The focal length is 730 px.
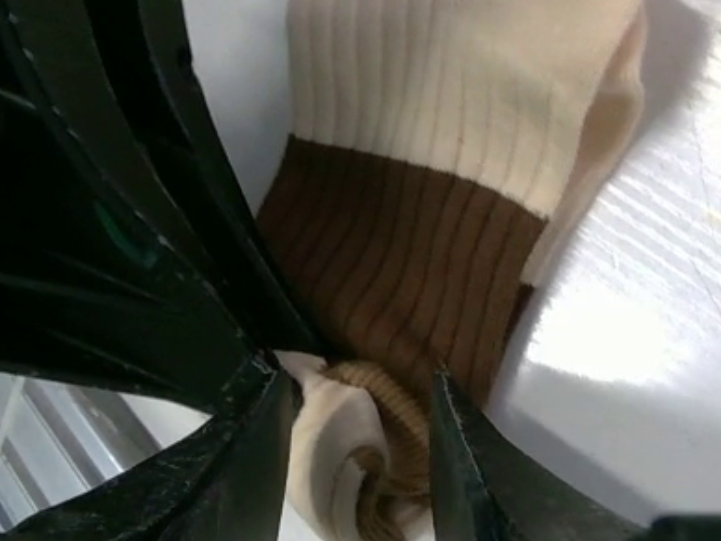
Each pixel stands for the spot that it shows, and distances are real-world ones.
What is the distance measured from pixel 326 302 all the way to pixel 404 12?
0.228 ft

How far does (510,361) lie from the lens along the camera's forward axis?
159 mm

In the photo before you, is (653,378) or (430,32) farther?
(430,32)

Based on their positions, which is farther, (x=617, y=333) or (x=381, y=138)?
(x=381, y=138)

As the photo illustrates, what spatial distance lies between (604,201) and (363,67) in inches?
2.60

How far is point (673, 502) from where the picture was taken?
136 mm

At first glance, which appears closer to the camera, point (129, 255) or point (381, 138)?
point (129, 255)

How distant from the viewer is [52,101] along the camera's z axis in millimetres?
125

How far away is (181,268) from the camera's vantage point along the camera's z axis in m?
0.148

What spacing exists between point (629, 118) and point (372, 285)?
0.223ft

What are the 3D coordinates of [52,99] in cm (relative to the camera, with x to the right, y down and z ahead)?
(-5.2, -2.9, 12.5)

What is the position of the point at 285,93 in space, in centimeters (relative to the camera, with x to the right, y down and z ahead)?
(-2.1, -4.9, 20.6)

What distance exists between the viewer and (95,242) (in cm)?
15.1

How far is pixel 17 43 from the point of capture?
0.393ft

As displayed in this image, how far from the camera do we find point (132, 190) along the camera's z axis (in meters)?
0.139

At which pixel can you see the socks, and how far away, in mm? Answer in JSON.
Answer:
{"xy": [443, 28], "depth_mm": 161}

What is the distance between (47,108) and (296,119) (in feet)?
0.251

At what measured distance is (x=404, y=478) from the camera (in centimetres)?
16.4
